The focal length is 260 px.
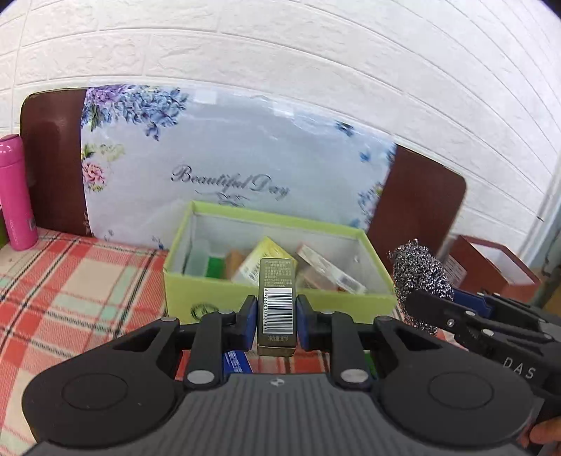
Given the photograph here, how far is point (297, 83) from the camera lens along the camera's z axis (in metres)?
0.33

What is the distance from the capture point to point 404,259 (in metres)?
0.19

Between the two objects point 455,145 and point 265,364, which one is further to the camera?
point 455,145

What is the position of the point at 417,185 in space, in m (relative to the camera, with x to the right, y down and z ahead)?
(0.250, -0.092, 0.409)

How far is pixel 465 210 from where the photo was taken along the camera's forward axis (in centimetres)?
48.2

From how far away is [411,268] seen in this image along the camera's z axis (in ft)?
0.59

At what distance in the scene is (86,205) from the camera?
13.73 inches

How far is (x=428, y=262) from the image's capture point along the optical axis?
0.18 meters

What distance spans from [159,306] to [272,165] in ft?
0.81

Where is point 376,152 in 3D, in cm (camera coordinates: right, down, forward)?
(15.5, -13.2, 36.9)

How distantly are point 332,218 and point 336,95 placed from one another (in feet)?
0.65

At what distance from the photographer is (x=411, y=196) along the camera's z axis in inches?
16.49

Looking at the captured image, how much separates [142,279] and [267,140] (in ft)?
0.87

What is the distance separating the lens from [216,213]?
38.4 centimetres

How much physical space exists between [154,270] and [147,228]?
7.9cm

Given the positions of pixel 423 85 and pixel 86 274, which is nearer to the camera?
pixel 86 274

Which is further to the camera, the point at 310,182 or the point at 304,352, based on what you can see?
the point at 310,182

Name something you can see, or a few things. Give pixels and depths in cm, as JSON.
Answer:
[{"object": "yellow pack", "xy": [252, 261], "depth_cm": 33.5}, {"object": "scourer", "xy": [419, 277], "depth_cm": 17.3}, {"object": "plaid worktop", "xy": [70, 281], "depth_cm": 28.4}, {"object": "white pack", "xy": [330, 270], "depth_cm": 33.6}, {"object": "small olive carton", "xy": [275, 305], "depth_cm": 13.7}, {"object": "red box", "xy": [491, 267], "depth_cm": 39.2}]
